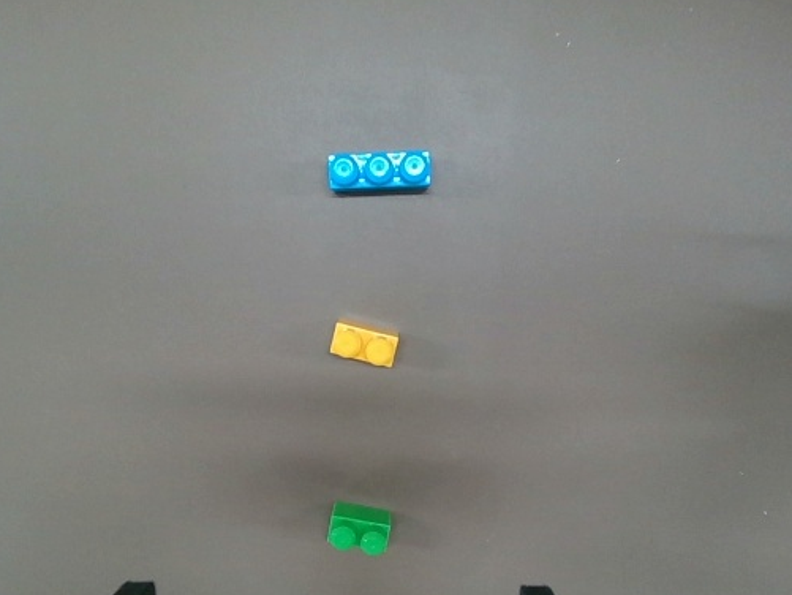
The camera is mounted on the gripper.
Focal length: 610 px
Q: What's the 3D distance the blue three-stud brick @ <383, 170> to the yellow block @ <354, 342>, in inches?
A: 6.4 inches.
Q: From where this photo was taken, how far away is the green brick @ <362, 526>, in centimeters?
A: 63.4 centimeters.
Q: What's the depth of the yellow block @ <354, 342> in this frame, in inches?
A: 23.5 inches.
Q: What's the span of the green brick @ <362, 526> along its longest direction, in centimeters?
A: 6.2 centimeters.
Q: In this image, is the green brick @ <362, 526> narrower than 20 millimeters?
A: No.
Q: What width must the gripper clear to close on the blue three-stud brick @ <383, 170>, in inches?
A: 1.4 inches.
